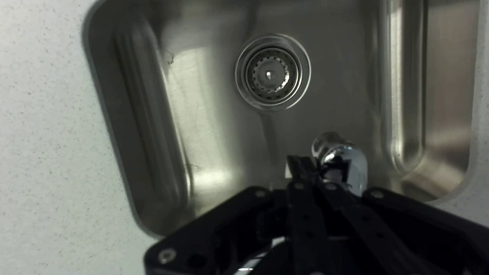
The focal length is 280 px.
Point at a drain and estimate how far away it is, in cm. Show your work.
Pixel: (272, 70)
Endpoints: (235, 72), (310, 72)
Span in the image = 310 - 235 = 75 px
True span: about 11.7 cm
Depth = focal length * true span / span in the image = 280 * 11.7 / 75 = 43.7 cm
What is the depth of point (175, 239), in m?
0.093
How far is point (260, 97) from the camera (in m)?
0.448
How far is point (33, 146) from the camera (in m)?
0.293
